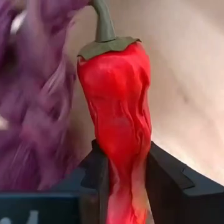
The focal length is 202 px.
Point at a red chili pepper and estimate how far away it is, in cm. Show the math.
Pixel: (119, 106)
Edges: (90, 112), (149, 111)
Apparent size = sqrt((149 - 90)^2 + (112 - 111)^2) = 59 px
Physical size: about 2.6 cm
Distance = focal length * physical size / apparent size = 202 * 2.6 / 59 = 8.9 cm
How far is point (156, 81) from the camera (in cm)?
13.1
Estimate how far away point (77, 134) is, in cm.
14.5
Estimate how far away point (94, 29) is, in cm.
12.8
